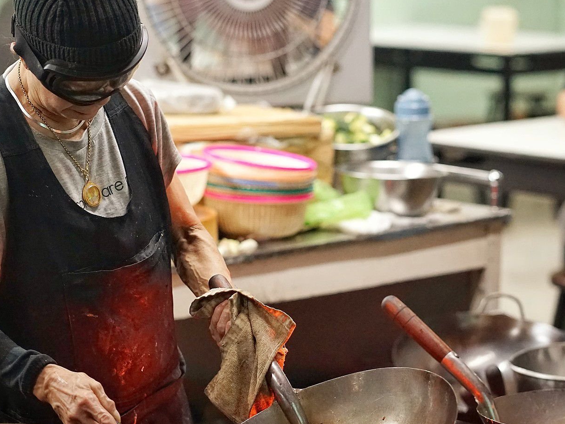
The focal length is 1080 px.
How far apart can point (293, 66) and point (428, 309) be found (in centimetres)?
83

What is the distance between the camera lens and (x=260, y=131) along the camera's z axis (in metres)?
2.99

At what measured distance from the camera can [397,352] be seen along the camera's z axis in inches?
95.3

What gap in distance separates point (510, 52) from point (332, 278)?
450cm

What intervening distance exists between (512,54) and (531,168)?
2.85 metres

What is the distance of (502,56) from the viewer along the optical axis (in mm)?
6939

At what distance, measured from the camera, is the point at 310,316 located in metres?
2.95

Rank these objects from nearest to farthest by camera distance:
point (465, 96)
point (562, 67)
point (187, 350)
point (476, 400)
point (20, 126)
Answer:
point (20, 126) → point (476, 400) → point (187, 350) → point (562, 67) → point (465, 96)

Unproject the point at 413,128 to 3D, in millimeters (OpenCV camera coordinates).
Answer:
(402, -256, 3321)

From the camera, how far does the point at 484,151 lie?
4.30 meters

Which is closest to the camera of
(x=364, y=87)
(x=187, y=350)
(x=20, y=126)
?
(x=20, y=126)

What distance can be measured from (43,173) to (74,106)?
13 centimetres

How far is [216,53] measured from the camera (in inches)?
125

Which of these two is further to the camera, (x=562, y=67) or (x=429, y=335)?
(x=562, y=67)

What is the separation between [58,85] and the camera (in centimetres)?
148

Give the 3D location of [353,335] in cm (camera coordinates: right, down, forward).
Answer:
(20, 34, 300)

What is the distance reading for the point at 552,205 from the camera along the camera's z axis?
7.73m

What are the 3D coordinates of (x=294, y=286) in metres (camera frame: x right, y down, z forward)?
(0.03, 0.19, 2.80)

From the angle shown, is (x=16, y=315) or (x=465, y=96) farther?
(x=465, y=96)

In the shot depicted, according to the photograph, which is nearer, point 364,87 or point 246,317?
point 246,317

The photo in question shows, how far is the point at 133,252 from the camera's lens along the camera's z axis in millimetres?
1726

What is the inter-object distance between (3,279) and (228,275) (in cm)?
40

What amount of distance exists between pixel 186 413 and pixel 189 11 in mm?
1477
